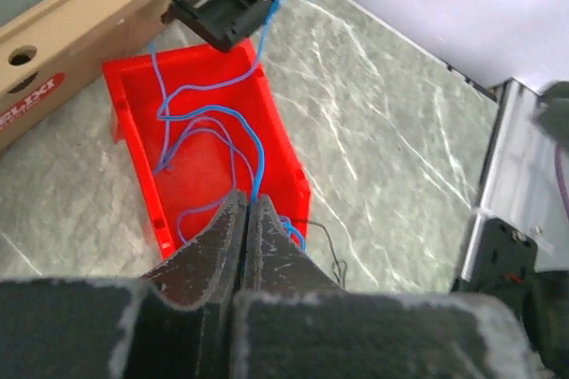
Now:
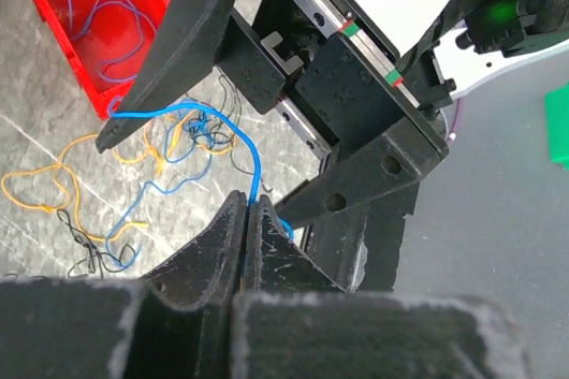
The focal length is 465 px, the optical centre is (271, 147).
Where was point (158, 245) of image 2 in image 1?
out of view
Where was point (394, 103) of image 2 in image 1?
moved
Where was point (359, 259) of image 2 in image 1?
out of view
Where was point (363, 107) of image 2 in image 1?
out of view
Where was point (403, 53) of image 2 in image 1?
out of view
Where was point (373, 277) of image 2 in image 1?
out of view
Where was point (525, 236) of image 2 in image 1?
out of view
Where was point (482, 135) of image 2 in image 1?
out of view
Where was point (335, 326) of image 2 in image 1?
on the gripper
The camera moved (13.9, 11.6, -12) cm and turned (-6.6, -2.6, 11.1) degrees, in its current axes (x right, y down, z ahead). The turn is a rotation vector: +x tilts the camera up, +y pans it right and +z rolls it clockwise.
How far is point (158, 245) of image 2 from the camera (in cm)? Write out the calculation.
Same point in image 1: out of view, so can't triangulate
Depth ≈ 50.0 cm
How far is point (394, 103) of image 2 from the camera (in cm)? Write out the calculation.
Same point in image 1: it moved, so can't triangulate
Depth ≈ 16.8 cm
